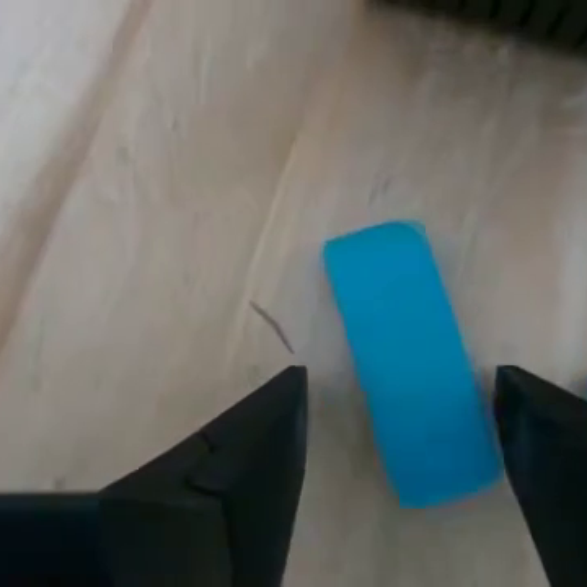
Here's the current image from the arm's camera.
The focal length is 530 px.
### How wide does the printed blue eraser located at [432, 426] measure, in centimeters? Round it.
about 2 centimeters

